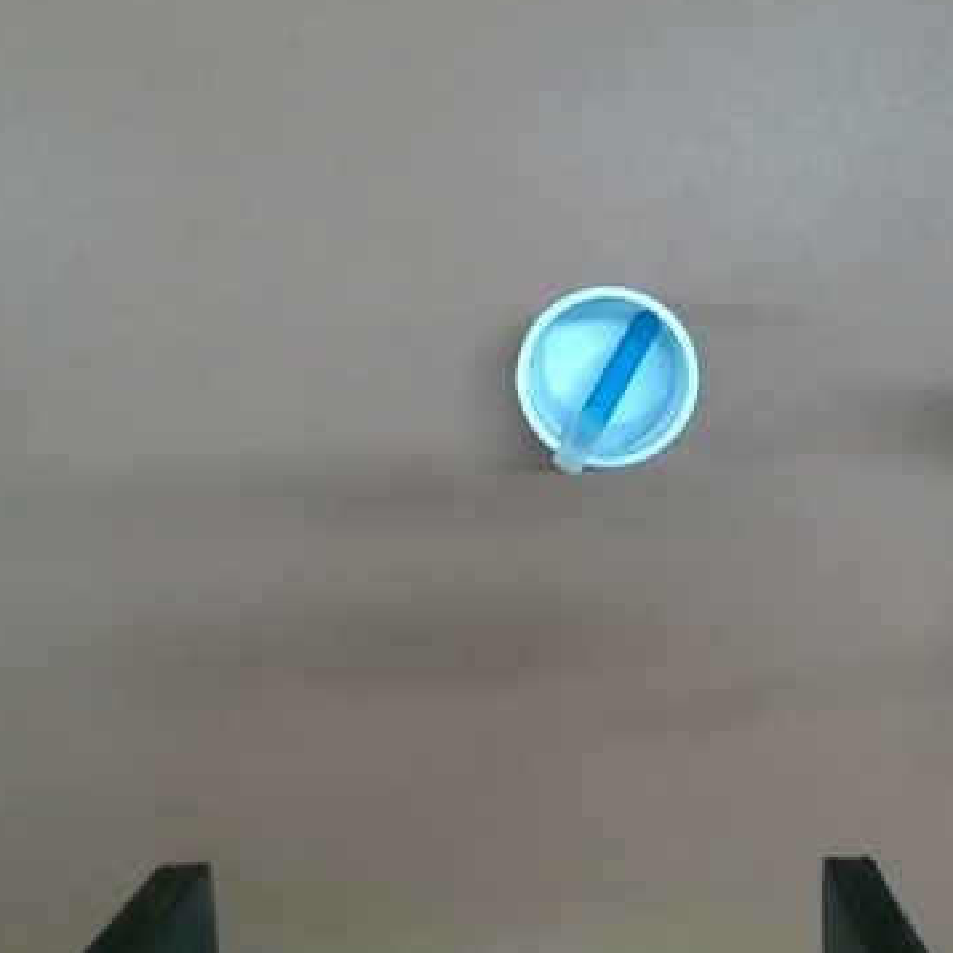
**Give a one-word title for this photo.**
Container

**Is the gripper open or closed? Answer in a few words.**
It's open

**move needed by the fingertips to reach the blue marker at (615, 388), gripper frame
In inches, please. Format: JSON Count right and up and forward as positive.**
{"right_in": 1.1, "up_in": 2.9, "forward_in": 15.5}

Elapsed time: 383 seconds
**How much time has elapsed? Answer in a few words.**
383 seconds

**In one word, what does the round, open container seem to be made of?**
Plastic

